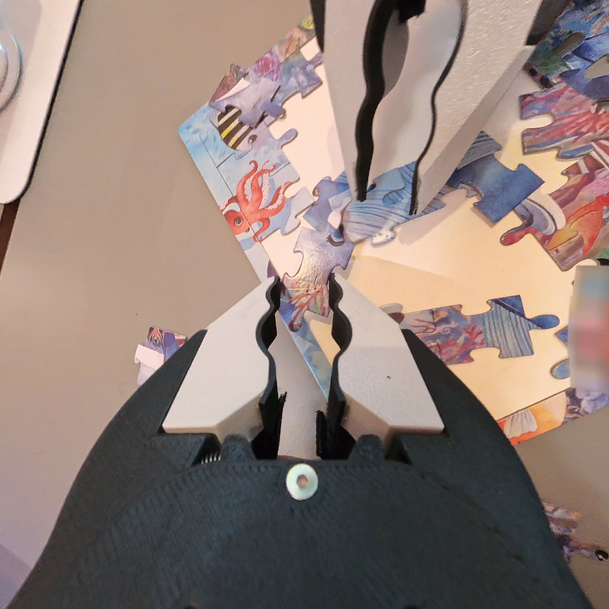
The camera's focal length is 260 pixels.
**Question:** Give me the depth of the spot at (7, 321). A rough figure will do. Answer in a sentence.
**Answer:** The spot at (7, 321) is at a depth of 24cm.

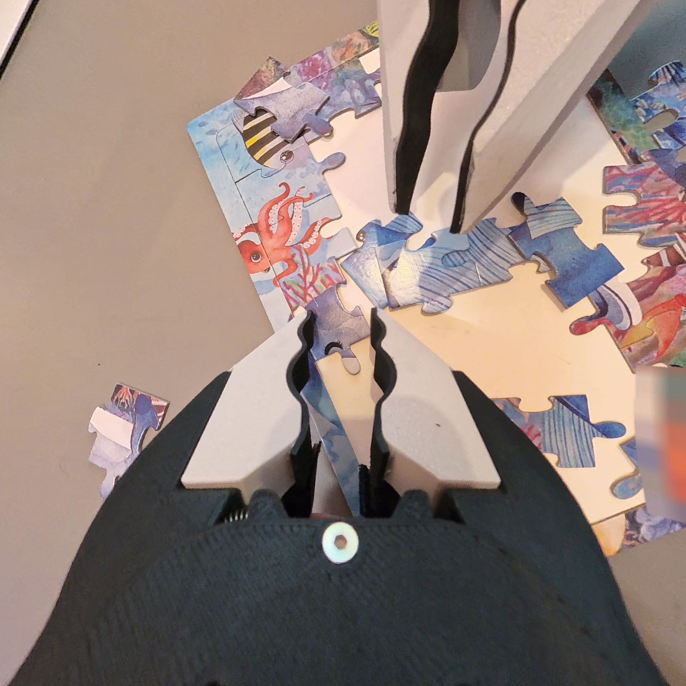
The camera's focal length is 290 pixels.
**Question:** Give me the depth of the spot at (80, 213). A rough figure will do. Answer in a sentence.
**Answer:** The spot at (80, 213) is at a depth of 18cm.

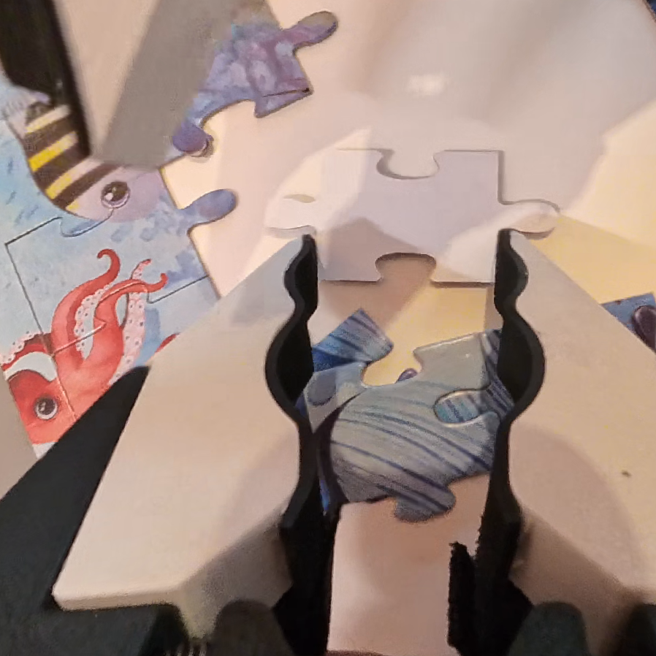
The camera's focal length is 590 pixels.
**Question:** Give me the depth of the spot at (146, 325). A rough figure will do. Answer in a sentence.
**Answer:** The spot at (146, 325) is at a depth of 17cm.

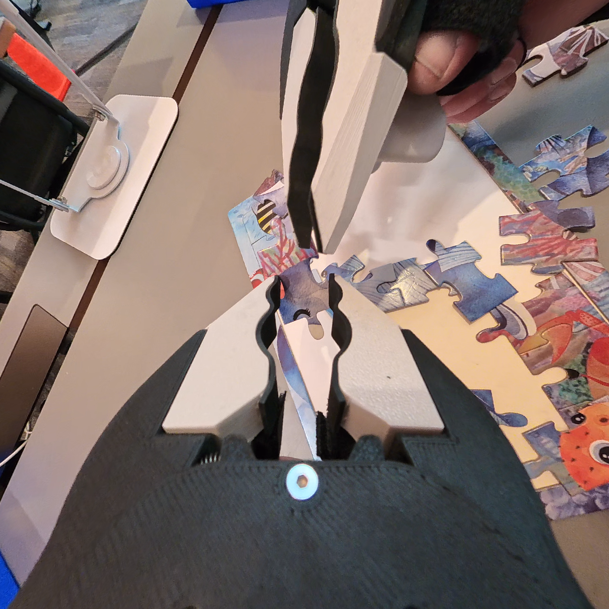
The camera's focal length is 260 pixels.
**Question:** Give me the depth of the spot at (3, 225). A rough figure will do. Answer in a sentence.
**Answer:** The spot at (3, 225) is at a depth of 101cm.

